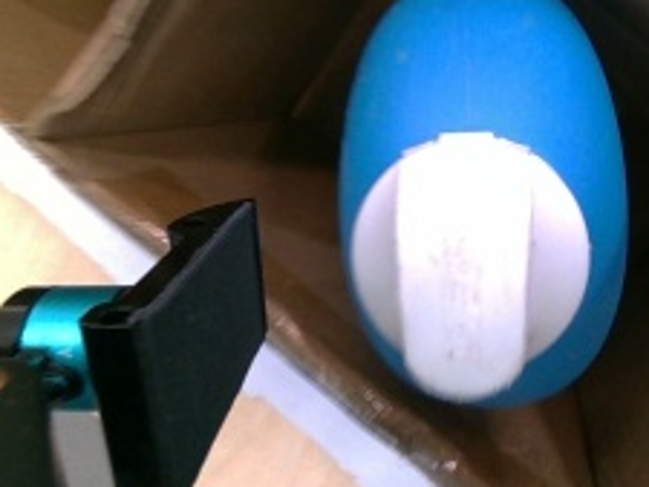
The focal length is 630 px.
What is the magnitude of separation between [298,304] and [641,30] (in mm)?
91

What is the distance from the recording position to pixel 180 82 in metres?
0.161

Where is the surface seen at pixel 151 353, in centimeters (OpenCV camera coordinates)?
(-1.9, 1.2, 7.4)

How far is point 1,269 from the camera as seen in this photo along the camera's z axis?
14.51 inches

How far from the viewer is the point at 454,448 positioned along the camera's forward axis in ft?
0.406

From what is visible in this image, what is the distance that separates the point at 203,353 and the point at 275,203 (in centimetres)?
9.7

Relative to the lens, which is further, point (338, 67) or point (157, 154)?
point (338, 67)

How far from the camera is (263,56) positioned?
0.203 meters

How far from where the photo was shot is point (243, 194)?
0.562 feet

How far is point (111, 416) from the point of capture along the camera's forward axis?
7.6 cm

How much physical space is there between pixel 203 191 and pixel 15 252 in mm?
244

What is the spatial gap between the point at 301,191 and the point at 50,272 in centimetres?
20.7

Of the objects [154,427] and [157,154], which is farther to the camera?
[157,154]

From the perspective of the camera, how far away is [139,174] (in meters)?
0.144

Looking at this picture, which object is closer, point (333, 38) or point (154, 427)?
point (154, 427)

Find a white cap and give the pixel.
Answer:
(483, 188)

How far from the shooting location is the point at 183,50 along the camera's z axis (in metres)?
0.151

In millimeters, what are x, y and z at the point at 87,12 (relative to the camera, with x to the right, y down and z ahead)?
(-77, -77, 221)
